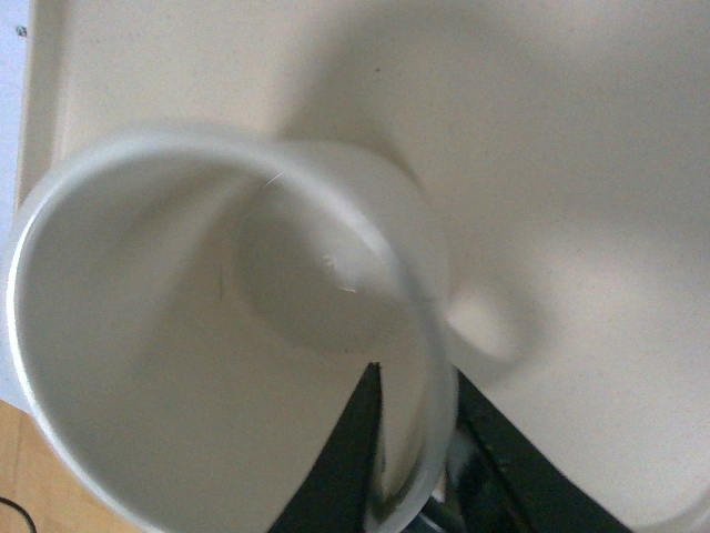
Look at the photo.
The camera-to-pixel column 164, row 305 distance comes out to 12.8 cm.
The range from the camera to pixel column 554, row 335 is 15.4 cm.
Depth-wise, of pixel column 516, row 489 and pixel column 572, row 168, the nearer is pixel column 516, row 489.
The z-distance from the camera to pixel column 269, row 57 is 15.3 cm.
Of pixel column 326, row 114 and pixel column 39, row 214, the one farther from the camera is pixel column 326, row 114.
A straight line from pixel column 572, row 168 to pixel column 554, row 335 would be 5.7 cm long.
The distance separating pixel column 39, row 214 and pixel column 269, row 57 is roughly 10.6 cm.
